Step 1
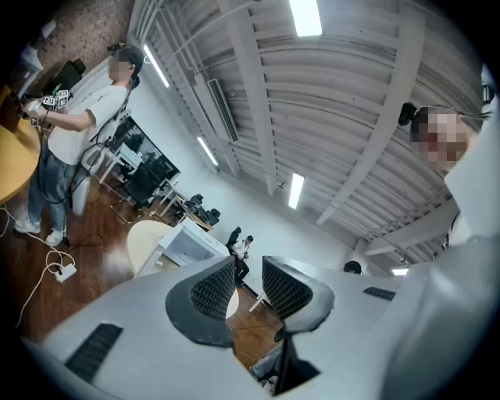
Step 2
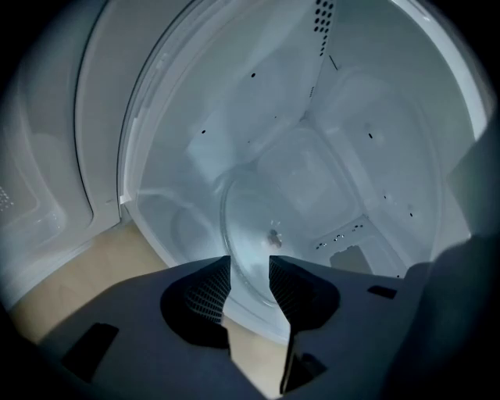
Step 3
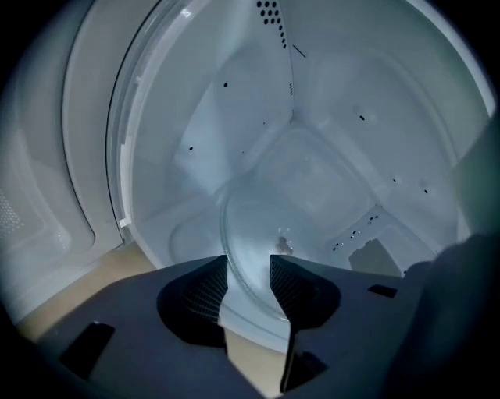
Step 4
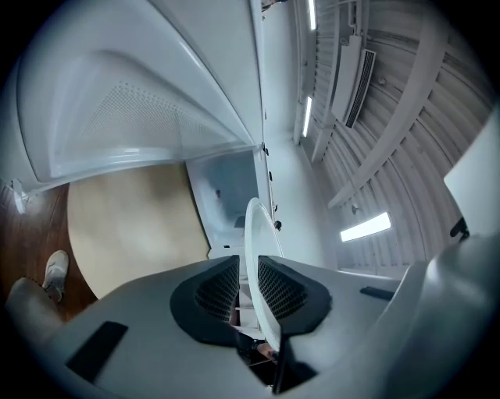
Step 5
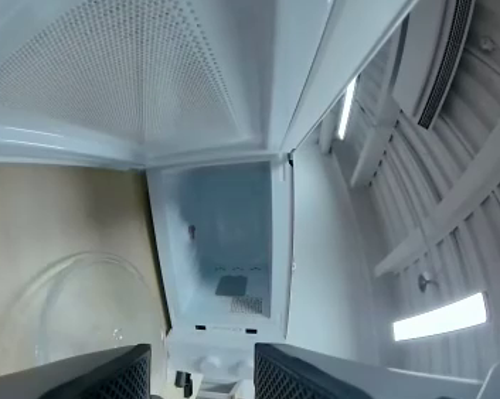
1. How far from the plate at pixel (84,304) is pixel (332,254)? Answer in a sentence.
Taking depth into account, pixel (332,254) and the plate at pixel (84,304) are 3.48m apart.
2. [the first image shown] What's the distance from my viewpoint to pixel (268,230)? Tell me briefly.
By my estimate, pixel (268,230) is 3.44m from the camera.
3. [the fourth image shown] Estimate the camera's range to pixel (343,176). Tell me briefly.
The depth at pixel (343,176) is 2.46m.
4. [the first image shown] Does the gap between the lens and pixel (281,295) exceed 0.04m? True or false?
True.
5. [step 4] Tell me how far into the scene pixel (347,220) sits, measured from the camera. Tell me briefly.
Pixel (347,220) has a depth from the camera of 2.49m.
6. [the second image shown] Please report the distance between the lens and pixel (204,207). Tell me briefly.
From the lens, pixel (204,207) is about 0.13m away.
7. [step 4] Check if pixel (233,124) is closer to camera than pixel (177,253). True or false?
True.
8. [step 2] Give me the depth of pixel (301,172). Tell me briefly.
Pixel (301,172) appears at a camera distance of 0.23m.
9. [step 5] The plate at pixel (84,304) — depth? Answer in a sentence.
The plate at pixel (84,304) lies at roughly 0.18m from the camera.
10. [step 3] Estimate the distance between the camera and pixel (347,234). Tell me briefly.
The photo places pixel (347,234) at a depth of 0.21m.
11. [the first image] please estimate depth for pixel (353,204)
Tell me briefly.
The photo places pixel (353,204) at a depth of 2.06m.
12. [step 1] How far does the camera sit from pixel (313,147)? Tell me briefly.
Pixel (313,147) sits 1.82m from the camera.
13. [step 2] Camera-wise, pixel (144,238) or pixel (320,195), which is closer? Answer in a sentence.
Comparing pixel (144,238) with pixel (320,195), the nearer to the camera is pixel (144,238).
